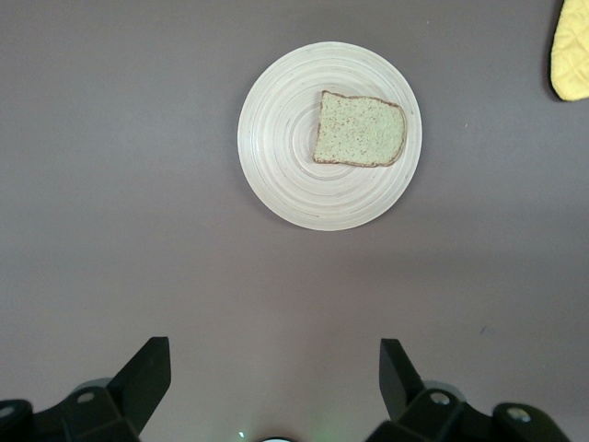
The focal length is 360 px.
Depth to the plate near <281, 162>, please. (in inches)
~24.2 in
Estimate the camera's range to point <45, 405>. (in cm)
~72.9 cm
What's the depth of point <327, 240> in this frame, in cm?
~65.5 cm
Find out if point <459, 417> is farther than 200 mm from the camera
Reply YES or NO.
NO
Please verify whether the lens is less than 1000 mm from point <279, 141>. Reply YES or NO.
YES
